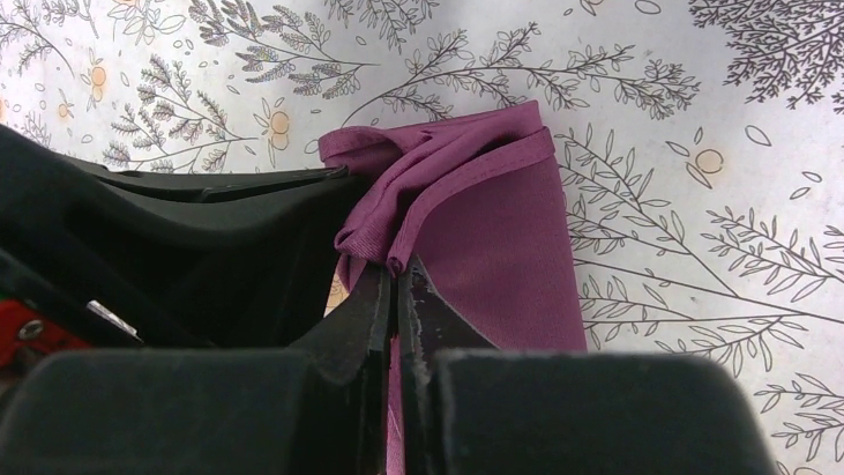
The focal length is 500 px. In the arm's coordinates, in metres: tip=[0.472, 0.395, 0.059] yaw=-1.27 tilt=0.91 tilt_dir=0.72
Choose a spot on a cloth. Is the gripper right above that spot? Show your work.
Cloth: pixel (460, 203)
Where the gripper would land: (395, 264)
Gap right in the picture ≈ 0.014 m
Gap up in the picture ≈ 0.018 m
Picture right, in the arm's axes = (cos(yaw), sin(yaw)) = (cos(-1.27), sin(-1.27)) = (0.296, -0.955)
Picture up, in the arm's axes = (-sin(yaw), cos(yaw)) = (0.955, 0.296)
Move = gap right × picture right + gap up × picture up = 0.014 × (0.296, -0.955) + 0.018 × (0.955, 0.296) = (0.021, -0.008) m
New position = tip + move = (0.472, 0.395) + (0.021, -0.008) = (0.493, 0.387) m
Distance to move = √(0.021² + (-0.008)²) = 0.022 m
Lined up (within 0.02 m)? 0.022 ≥ 0.02, so no
